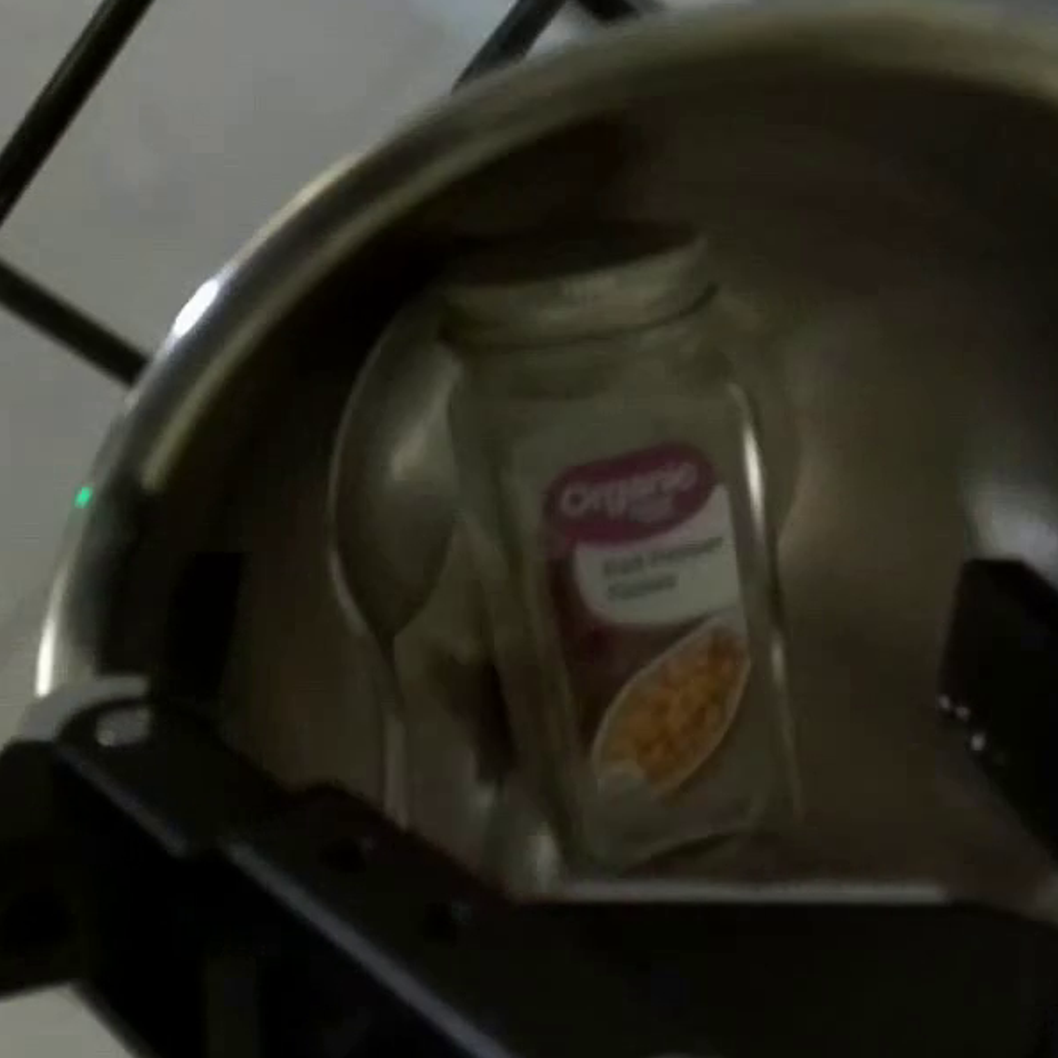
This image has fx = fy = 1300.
- What's the real length of the lid @ (617, 276), longest dimension? (in inches)
- 1.4 inches.
- Compared to 0.71 inches, is the jar wider? Yes or no?
- Yes.
- Give your best guess for how wide the lid @ (617, 276) is. (in inches)
- 0.5 inches.
- how far away is the lid @ (617, 276) from the jar @ (601, 427)
(in inches)
- 0.8 inches.
